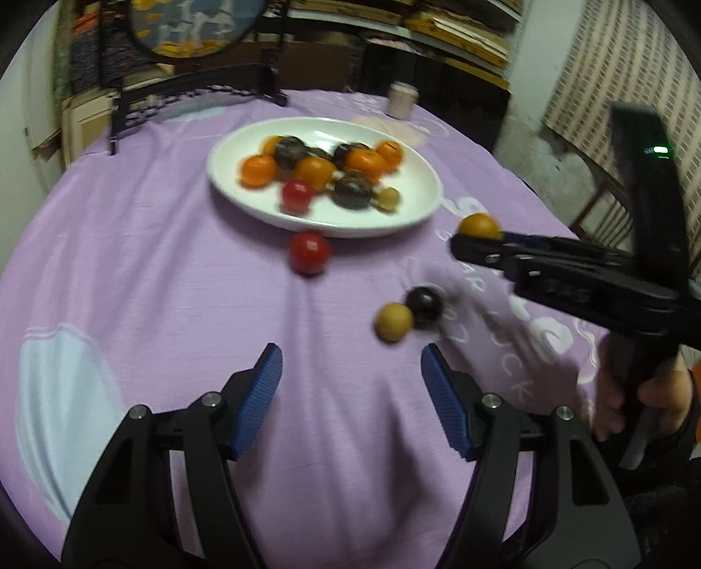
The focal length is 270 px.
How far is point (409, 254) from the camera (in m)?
0.241
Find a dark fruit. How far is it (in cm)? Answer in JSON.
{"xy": [424, 304], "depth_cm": 18.1}
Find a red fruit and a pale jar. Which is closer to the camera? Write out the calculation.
Red fruit: at (309, 253), depth ≈ 18.6 cm
Pale jar: at (401, 100), depth ≈ 51.4 cm
Comparison: 18.6 < 51.4
Answer: red fruit
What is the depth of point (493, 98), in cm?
114.6
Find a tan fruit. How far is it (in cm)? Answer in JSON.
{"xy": [393, 322], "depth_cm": 16.7}
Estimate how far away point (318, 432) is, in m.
0.129
